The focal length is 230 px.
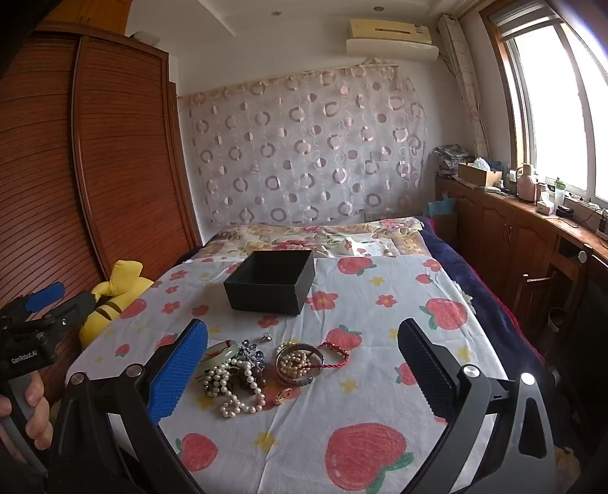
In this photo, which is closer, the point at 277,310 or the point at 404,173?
the point at 277,310

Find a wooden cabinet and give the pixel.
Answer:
(513, 228)

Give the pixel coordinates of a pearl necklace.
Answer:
(236, 395)

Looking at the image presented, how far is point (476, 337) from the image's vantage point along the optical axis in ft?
0.815

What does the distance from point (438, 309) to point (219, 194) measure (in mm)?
2297

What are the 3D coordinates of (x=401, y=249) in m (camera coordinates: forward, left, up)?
(1.113, -0.500, 0.034)

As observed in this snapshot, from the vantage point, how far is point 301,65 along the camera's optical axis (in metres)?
1.634

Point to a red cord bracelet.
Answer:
(337, 350)

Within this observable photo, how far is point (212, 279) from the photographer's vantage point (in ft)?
1.663

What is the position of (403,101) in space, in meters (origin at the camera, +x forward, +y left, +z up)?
(1.663, -0.924, 1.425)

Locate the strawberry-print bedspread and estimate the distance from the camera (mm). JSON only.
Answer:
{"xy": [380, 304], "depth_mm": 361}

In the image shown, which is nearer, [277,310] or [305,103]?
[277,310]

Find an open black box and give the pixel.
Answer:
(272, 283)

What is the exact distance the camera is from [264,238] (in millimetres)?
1446

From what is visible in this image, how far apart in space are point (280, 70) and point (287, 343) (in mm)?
2312

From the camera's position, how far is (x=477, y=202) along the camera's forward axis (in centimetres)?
131.6

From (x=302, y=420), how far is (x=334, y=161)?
210.2 cm

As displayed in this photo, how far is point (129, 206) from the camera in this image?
880mm

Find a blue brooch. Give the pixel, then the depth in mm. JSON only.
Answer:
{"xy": [251, 352], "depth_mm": 276}

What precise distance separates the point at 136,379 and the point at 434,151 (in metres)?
2.450

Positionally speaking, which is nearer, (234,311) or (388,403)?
(388,403)

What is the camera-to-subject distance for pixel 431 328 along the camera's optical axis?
0.948 feet

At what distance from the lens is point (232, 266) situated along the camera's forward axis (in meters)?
0.553
